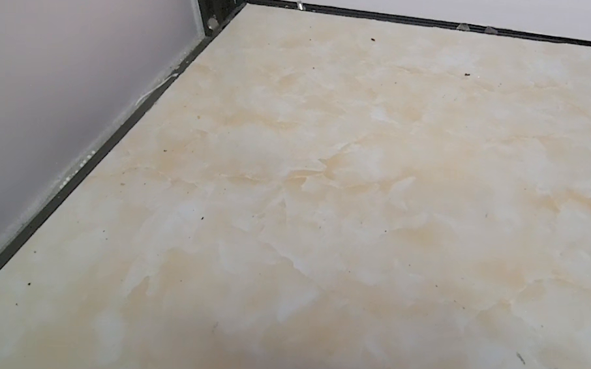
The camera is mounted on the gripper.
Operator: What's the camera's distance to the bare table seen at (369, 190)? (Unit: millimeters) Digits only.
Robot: 264
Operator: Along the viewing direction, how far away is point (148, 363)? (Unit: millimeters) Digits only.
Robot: 205
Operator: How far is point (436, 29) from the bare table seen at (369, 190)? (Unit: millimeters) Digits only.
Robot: 203
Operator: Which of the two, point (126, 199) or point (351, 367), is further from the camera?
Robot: point (126, 199)
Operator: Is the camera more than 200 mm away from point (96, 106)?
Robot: yes
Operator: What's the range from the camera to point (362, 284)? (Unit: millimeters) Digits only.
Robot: 222
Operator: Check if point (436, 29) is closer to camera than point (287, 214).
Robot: no
